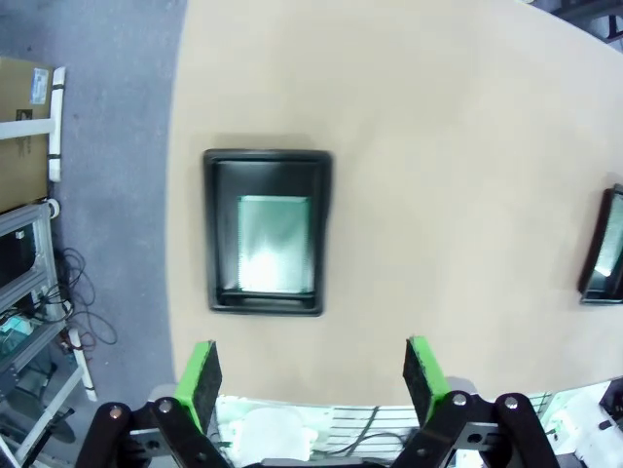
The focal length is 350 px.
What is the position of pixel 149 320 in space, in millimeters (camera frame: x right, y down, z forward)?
(-731, 371, 1439)

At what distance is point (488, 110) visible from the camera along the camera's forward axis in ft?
1.190

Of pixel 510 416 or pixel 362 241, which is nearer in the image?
pixel 510 416

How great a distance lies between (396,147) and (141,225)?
3.974ft

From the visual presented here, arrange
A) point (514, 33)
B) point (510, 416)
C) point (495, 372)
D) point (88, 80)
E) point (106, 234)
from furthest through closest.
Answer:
1. point (106, 234)
2. point (88, 80)
3. point (495, 372)
4. point (514, 33)
5. point (510, 416)

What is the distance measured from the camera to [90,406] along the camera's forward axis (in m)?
1.658

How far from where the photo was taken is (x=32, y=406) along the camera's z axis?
4.449 ft

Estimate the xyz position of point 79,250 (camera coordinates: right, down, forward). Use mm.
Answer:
(-1051, 55, 1346)

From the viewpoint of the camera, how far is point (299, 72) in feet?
1.155

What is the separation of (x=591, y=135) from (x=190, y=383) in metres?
0.543

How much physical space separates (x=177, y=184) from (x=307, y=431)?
55.4 cm

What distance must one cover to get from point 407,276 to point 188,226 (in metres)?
0.276

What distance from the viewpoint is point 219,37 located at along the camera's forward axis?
0.337 metres

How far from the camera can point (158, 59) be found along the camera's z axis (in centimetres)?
110.3

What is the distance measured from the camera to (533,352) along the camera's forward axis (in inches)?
18.60

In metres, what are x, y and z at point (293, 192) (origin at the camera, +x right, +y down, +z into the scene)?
(-0.020, -0.051, 0.390)

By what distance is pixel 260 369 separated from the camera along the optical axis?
0.469m

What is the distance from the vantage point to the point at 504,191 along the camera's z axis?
39.3cm

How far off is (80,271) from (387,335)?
149.8 centimetres

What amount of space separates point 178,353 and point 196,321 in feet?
0.221

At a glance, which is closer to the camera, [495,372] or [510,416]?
[510,416]

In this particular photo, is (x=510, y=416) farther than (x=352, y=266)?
No

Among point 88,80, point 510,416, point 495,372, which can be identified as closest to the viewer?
point 510,416
